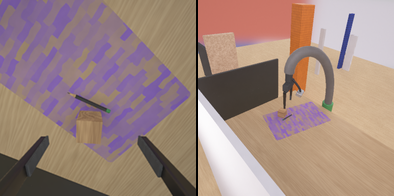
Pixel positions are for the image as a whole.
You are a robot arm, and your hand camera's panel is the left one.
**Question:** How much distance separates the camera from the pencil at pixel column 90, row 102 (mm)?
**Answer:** 221 mm or so.

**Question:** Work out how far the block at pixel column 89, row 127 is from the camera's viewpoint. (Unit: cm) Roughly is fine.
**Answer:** The camera is 19 cm from the block at pixel column 89, row 127.

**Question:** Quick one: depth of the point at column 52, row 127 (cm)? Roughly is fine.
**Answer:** Its depth is about 24 cm.

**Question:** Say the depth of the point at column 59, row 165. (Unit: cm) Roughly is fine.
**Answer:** Approximately 28 cm.

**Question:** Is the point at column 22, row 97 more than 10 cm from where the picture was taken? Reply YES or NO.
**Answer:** YES

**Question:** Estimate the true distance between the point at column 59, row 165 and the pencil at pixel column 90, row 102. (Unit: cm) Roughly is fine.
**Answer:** I'd say 21 cm.

